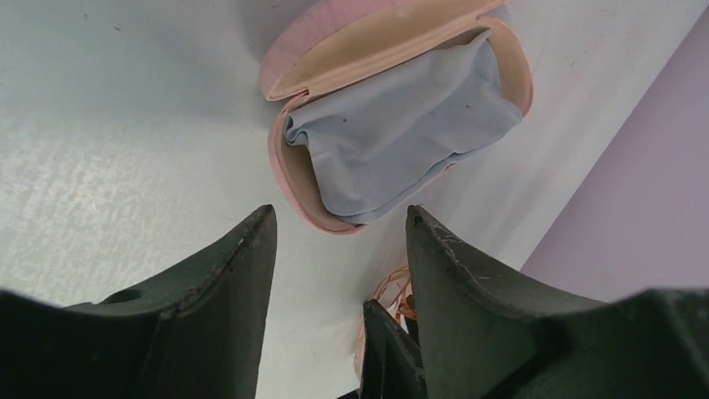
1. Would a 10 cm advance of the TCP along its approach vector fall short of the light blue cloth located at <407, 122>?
No
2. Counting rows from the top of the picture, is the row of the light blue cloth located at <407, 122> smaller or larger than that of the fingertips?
Smaller
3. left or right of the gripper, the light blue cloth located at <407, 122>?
Right
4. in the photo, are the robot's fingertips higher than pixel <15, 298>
Yes
